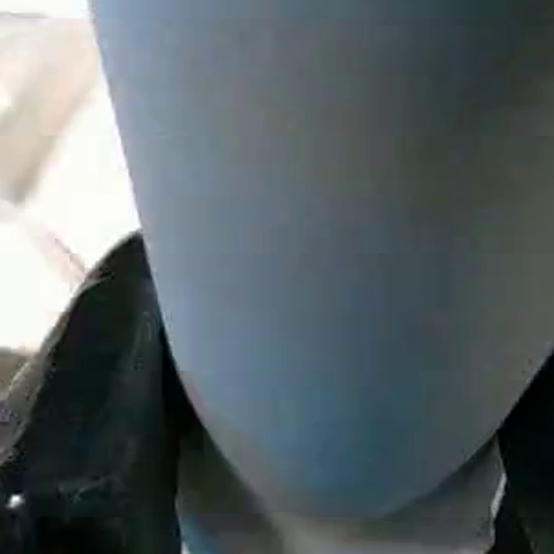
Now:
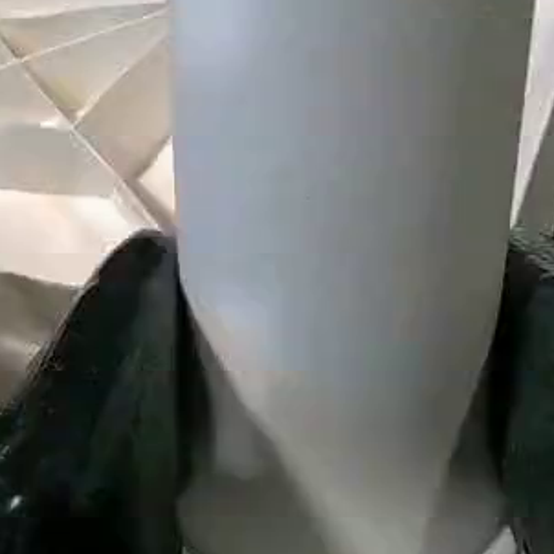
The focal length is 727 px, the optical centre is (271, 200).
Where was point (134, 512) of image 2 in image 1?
on the gripper
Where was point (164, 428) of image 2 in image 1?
on the gripper
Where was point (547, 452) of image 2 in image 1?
on the gripper
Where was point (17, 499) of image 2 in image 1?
on the gripper
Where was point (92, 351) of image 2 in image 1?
on the gripper
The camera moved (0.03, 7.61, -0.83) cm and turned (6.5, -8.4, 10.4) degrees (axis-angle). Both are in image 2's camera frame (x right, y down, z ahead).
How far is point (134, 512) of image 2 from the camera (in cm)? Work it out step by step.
In image 1: it moves with the camera, so can't triangulate
Estimated depth ≈ 6.9 cm
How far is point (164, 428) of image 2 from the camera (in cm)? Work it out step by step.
In image 1: it moves with the camera, so can't triangulate
Estimated depth ≈ 8.0 cm
